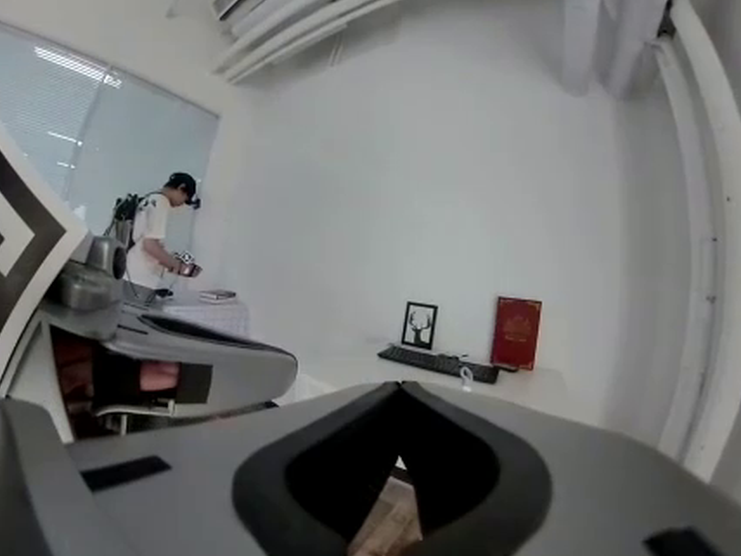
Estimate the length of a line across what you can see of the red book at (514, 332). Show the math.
Real span: about 17.7 cm
Endpoints: (493, 330), (538, 336)
Apparent span = sqrt((538 - 493)^2 + (336 - 330)^2) = 45 px
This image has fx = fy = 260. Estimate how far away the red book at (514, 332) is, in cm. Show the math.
Depth = focal length * real span / apparent span = 260 * 17.7 / 45 = 102.3 cm
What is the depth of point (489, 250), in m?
1.085
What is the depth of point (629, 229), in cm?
84.3
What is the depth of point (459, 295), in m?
1.120
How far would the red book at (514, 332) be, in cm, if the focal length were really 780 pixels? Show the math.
Depth = focal length * real span / apparent span = 780 * 17.7 / 45 = 306.8 cm
